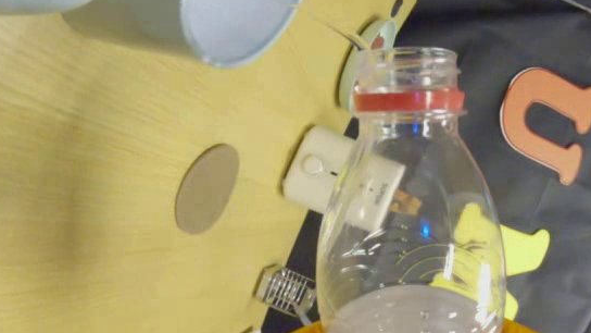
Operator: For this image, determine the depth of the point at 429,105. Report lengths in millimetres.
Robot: About 89 millimetres.
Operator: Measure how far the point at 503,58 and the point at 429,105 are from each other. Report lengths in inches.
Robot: About 37.3 inches.
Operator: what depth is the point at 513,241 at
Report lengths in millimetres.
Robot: About 769 millimetres.
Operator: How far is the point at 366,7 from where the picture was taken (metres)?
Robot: About 0.575 metres.
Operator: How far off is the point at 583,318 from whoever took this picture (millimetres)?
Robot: About 710 millimetres.
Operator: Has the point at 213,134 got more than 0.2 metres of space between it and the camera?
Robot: Yes.
